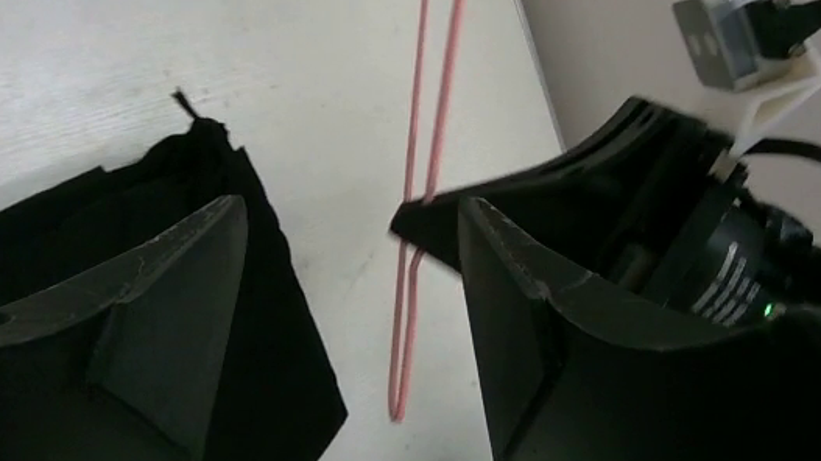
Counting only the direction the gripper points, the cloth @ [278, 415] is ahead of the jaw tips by forty-two millimetres.
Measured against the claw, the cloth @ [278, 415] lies left.
